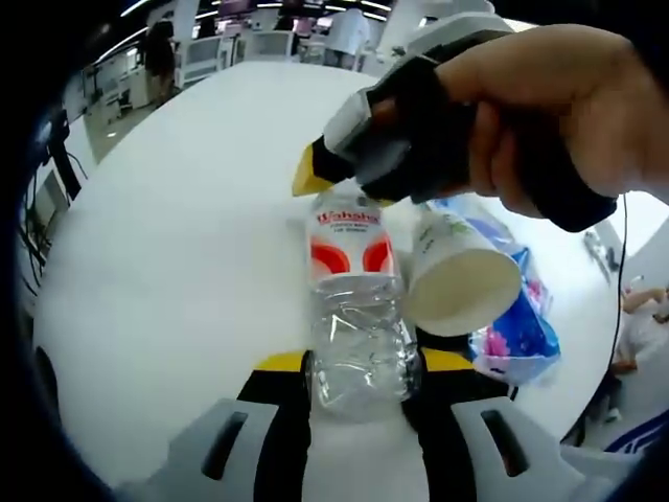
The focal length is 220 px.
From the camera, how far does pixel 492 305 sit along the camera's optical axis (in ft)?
0.370

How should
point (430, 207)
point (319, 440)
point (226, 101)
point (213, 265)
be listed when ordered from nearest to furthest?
point (319, 440) → point (213, 265) → point (430, 207) → point (226, 101)

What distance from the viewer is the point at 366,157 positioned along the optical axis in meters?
0.117

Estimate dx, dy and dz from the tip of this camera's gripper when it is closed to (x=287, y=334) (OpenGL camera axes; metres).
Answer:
(-0.042, 0.001, -0.010)

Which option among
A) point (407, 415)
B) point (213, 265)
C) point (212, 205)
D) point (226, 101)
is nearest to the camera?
point (407, 415)

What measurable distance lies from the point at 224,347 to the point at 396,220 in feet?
0.615

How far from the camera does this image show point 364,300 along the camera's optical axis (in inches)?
4.18

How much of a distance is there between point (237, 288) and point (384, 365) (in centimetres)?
11.0

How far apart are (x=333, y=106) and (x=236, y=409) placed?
0.467m

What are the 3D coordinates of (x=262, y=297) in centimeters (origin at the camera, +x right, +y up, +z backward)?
(-6.4, -2.7, -14.2)

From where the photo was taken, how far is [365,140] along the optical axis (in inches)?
4.34

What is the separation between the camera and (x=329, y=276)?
0.107 metres

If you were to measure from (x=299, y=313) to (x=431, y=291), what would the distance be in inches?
3.40

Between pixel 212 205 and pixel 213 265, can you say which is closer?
pixel 213 265

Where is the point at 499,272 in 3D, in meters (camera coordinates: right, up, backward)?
(0.076, -0.007, -0.101)

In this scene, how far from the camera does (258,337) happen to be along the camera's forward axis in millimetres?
127

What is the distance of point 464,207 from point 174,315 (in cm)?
31.5

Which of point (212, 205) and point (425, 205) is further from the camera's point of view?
point (425, 205)

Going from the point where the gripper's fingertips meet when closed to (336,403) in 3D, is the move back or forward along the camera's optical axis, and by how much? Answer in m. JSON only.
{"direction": "back", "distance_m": 0.034}

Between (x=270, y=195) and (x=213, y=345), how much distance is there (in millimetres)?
141

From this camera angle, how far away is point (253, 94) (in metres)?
0.333

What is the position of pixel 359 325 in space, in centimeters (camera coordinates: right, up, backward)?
(0.1, -3.2, -10.2)

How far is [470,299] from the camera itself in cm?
11.2

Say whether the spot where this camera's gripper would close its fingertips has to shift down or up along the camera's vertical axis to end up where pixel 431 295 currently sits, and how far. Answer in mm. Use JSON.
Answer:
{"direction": "up", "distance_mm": 31}

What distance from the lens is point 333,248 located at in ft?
0.374

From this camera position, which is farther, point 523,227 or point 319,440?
point 523,227

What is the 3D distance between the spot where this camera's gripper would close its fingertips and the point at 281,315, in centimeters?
5.1
